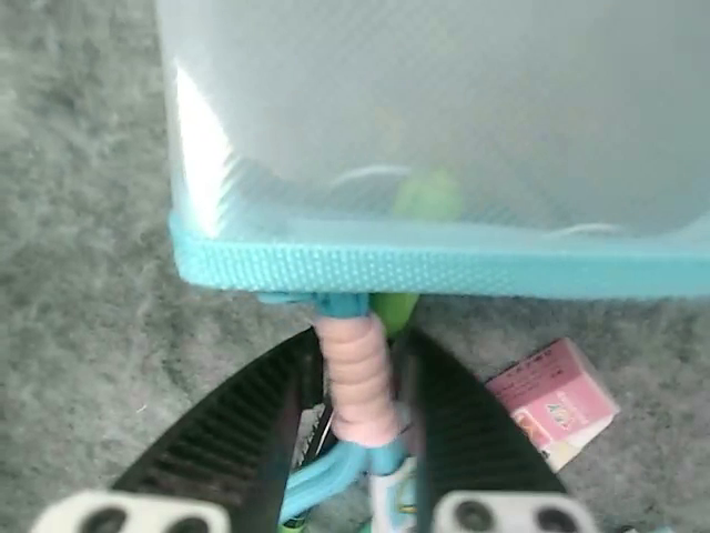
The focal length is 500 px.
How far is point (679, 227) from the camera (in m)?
0.121
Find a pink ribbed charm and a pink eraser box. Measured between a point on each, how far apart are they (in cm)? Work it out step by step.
Pink ribbed charm: at (353, 343), depth ≈ 11.6 cm
Pink eraser box: at (553, 393), depth ≈ 12.4 cm
Difference across the image ≈ 5.1 cm
Depth difference = 12.4 - 11.6 = 0.8 cm
Distance = √(difference across the image² + depth difference²) = √(5.1² + 0.8²) = 5.2 cm
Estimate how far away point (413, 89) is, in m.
0.109
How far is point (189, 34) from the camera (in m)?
0.104
